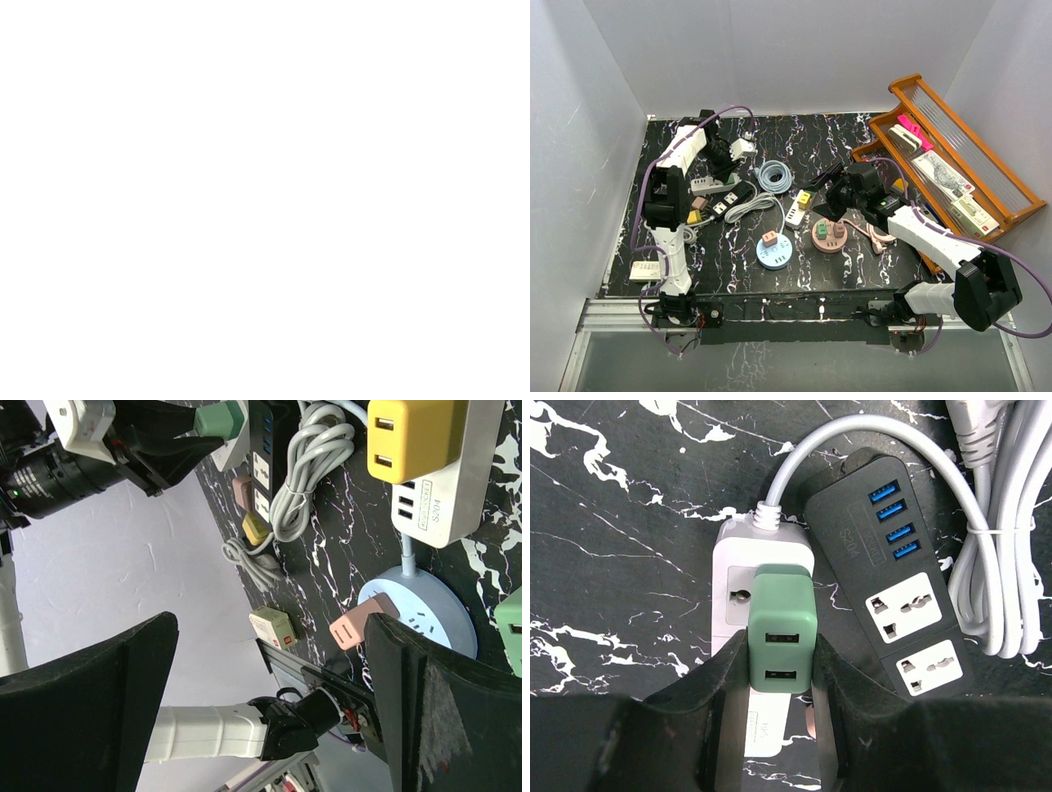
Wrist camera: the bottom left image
[request] Is the green plug located at (220, 419) left or right of the gripper, and by how much?
[reply] 6.2 centimetres left.
[request] In this picture, how far from the camera is the green plug located at (220, 419)?
[reply] Approx. 37.8 centimetres.
